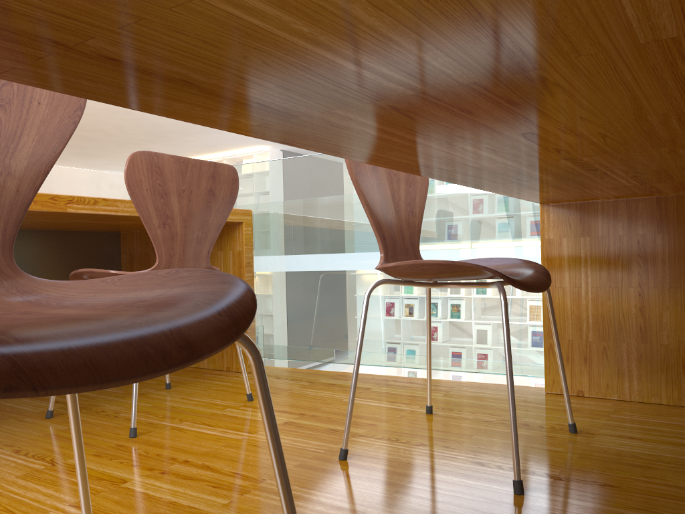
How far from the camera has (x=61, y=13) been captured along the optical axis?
348 mm

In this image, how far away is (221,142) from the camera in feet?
31.1

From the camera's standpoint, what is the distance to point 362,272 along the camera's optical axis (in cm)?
210

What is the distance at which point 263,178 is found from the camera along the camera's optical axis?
2300 millimetres

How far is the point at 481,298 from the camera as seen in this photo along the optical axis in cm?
189

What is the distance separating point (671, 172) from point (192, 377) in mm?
1658

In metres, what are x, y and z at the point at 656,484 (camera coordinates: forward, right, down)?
(1.04, 0.55, 0.40)

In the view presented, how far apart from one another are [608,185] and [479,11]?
107 centimetres

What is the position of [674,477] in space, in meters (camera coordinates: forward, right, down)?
(1.07, 0.60, 0.40)

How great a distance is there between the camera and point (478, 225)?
189 cm

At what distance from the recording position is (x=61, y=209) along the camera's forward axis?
5.23ft

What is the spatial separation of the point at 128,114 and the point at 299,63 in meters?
8.24

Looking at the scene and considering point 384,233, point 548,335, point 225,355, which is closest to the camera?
point 384,233

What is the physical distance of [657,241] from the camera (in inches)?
62.1

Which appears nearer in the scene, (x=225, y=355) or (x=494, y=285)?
(x=494, y=285)

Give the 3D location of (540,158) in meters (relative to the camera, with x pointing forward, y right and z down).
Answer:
(0.93, 0.31, -0.15)

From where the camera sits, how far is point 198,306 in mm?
498

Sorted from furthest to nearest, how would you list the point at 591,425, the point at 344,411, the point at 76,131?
the point at 76,131 > the point at 344,411 > the point at 591,425

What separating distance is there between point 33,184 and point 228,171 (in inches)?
41.8

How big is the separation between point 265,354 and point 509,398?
1.40 m

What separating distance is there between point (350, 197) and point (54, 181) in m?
10.6

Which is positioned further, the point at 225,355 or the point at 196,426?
the point at 225,355
